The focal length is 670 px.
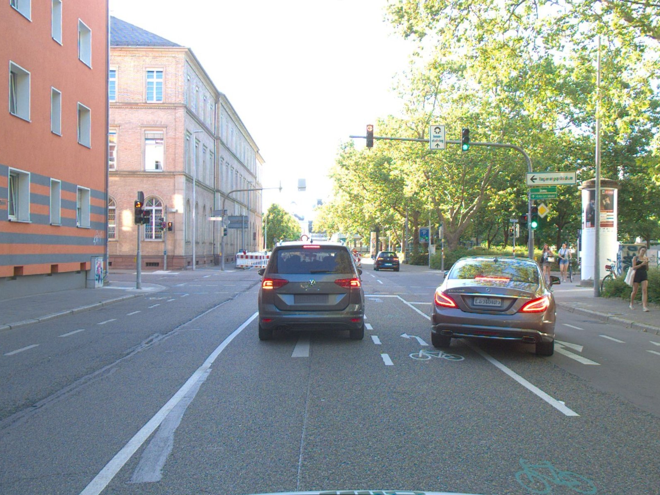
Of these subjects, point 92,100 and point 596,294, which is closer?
point 596,294

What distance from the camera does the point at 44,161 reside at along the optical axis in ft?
66.1

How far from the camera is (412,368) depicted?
8561 millimetres

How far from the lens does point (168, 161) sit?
42.9 meters

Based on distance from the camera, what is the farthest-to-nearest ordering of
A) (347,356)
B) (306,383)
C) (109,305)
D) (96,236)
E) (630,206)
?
(630,206)
(96,236)
(109,305)
(347,356)
(306,383)

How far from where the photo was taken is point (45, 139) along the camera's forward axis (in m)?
20.2

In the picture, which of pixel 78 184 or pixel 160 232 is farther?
pixel 160 232

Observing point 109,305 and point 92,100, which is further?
point 92,100

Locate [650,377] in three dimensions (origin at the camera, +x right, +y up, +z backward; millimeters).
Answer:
(4031, -1559, -8336)

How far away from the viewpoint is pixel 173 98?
42.9m

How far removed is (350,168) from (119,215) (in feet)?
102

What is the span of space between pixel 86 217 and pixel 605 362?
19.7 m

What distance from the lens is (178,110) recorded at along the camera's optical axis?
42.9 meters

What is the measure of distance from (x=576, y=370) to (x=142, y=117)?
3870 cm

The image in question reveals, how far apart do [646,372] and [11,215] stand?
16.0m

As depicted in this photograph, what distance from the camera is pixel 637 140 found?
4469 cm

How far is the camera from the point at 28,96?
19199 millimetres

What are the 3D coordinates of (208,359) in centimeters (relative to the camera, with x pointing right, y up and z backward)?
(-170, -150, -933)

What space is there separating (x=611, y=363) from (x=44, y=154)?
17.0 metres

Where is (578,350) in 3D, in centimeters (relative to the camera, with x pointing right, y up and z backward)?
(398, -156, -1063)

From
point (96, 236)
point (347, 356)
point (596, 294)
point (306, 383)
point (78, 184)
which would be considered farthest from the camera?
point (96, 236)

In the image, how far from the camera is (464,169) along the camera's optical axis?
5383cm

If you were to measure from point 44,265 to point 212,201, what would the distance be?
34.0 metres
